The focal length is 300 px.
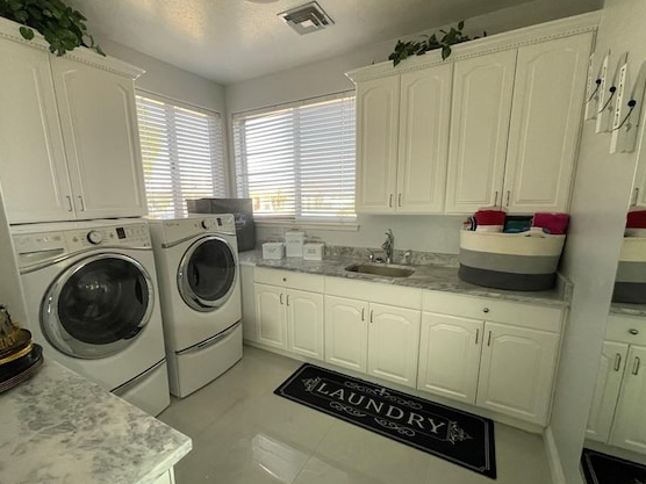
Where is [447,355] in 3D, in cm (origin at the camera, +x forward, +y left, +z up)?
(192, -79, -74)

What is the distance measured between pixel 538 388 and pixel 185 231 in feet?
7.74

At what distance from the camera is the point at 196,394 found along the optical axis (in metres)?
2.10

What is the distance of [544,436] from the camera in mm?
1753

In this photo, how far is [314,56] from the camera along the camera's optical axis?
2.62 metres

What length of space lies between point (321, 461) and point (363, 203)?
5.69 feet

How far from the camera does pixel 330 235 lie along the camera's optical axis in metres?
2.87

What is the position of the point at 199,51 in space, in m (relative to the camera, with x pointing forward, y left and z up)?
(2.47, 1.02, 1.55)

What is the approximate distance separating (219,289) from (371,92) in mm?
1888

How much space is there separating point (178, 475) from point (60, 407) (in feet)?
3.68

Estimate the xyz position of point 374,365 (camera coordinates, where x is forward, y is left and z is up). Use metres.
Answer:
(2.16, -0.37, -0.91)

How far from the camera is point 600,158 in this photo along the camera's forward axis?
55.0 inches

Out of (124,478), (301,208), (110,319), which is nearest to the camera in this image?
(124,478)

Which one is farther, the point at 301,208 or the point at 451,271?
the point at 301,208

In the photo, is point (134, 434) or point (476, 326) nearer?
point (134, 434)

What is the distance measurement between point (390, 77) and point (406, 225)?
110 cm

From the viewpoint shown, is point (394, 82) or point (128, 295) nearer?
point (128, 295)

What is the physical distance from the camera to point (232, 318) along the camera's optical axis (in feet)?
8.00

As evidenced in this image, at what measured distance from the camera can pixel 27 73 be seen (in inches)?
60.1

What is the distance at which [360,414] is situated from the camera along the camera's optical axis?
6.32ft

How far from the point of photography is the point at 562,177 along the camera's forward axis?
1.78m

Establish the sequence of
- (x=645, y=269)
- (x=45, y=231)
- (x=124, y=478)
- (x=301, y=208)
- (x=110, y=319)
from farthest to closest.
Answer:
(x=301, y=208) > (x=110, y=319) > (x=45, y=231) > (x=645, y=269) > (x=124, y=478)

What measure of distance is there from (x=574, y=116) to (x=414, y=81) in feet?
3.05
